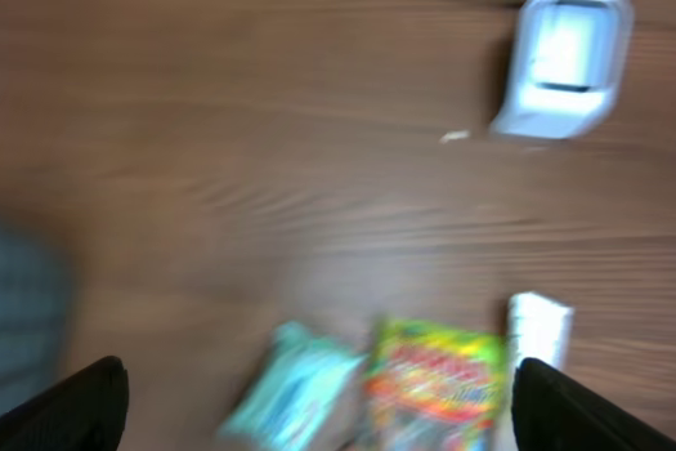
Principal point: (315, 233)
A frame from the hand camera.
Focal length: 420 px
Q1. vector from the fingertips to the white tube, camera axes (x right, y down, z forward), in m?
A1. (0.215, 0.044, 0.306)

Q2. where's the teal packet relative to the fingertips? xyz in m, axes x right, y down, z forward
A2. (-0.030, 0.130, 0.278)

